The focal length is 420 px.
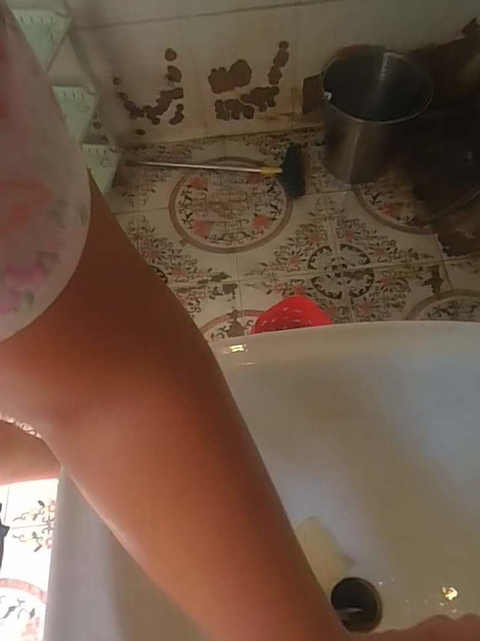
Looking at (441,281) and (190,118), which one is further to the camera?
(190,118)

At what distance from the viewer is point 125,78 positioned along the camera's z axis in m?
1.228

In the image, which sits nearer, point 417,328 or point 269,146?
point 417,328

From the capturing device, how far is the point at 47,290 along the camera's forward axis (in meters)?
0.137

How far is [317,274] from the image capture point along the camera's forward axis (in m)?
1.232

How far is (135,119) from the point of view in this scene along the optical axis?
1.365 meters

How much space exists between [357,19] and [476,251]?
756 mm

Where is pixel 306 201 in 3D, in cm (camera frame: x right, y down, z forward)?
(21.4, -38.0, 136.1)

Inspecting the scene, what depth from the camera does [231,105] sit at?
1.383 meters

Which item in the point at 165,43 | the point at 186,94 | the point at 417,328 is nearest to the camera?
the point at 417,328

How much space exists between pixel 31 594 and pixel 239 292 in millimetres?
864

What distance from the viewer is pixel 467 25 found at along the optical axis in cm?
123.2

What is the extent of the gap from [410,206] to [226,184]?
0.592m

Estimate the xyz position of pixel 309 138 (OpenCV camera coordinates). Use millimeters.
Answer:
(244, -641, 1495)

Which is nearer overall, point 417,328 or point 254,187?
point 417,328

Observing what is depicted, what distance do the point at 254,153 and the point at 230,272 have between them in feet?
1.558

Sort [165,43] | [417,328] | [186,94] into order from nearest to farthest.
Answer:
1. [417,328]
2. [165,43]
3. [186,94]

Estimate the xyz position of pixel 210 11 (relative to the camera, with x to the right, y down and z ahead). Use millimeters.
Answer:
(-76, -781, 1073)

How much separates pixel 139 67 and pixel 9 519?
1.217 m

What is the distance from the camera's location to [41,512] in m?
0.971

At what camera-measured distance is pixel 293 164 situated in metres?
1.418

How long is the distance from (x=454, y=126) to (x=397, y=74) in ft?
0.918

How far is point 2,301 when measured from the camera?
0.128m
